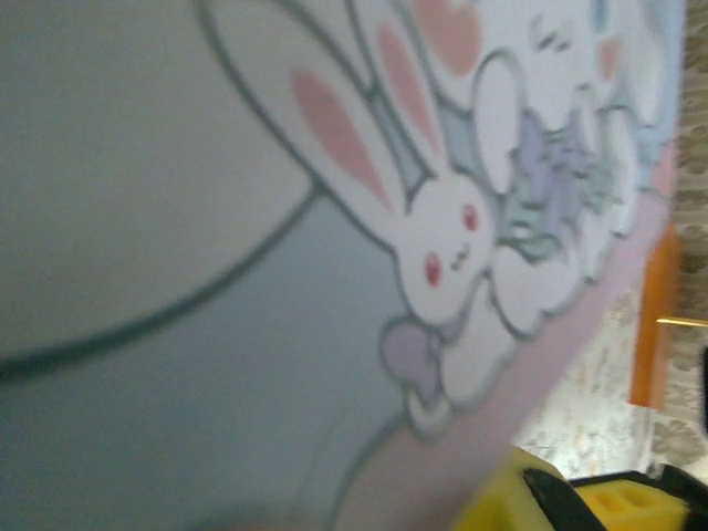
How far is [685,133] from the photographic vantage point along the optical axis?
0.62 m

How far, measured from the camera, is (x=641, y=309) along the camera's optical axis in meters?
0.47

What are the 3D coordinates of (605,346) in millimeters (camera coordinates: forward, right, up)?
(368, 214, -69)

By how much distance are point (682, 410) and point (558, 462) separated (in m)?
0.46

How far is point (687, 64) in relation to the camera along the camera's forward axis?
24.27 inches

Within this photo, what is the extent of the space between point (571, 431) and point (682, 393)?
0.44 meters

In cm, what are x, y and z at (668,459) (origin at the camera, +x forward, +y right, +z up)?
(62.2, 45.3, -28.2)

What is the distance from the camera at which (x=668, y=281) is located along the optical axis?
19.88 inches

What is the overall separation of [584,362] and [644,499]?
0.595 feet

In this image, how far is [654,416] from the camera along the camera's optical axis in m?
0.59

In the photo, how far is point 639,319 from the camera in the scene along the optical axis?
1.542 ft

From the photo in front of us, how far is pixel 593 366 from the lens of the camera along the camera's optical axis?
345 millimetres

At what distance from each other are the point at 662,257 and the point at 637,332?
0.302 feet

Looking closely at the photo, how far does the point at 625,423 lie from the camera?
450 mm

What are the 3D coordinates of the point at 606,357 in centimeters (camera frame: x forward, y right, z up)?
(37.4, 21.8, -8.0)

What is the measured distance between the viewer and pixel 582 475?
33.9 cm

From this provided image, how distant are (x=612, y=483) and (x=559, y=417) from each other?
5.07 inches
